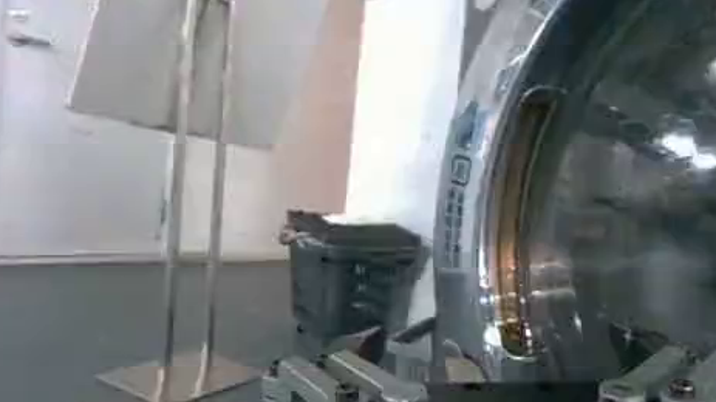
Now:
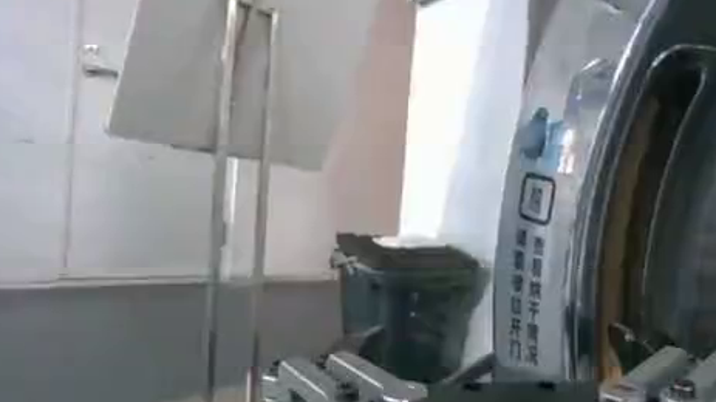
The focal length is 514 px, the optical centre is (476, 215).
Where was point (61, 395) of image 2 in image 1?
[11, 361]
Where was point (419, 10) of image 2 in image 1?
[368, 1]
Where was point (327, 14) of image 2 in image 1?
[281, 3]
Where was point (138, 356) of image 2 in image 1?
[85, 327]
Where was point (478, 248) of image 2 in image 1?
[420, 225]
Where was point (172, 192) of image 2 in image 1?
[110, 168]
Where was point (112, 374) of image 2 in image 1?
[61, 344]
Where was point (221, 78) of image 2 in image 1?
[181, 60]
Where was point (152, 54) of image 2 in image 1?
[114, 36]
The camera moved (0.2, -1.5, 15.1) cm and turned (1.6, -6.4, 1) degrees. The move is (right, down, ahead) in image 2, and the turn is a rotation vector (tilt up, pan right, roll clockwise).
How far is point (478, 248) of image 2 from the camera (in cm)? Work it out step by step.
Same point in image 1: (420, 225)
Lens distortion: small
Corrected for the turn = (420, 225) rotated by (-1.6, 6.4, -1) degrees = (478, 240)
Parallax in y = 240 − 248 = -8 px, too small to triangulate
Depth by eye ≈ 166.1 cm
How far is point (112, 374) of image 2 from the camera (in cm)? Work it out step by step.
Same point in image 1: (61, 344)
Lens distortion: small
Corrected for the turn = (61, 344) rotated by (-1.6, 6.4, -1) degrees = (148, 355)
Parallax in x = 148 − 112 = 36 px
Pixels from centre = 148 − 476 = -328 px
Depth = (focal length × move right − pixels from centre × move ahead) ÷ parallax = (514 × 0.2 − (-328) × 15.1) ÷ 36 = (102.8 − (-4952.8)) ÷ 36 = 5055.6 ÷ 36 = 140.4 cm
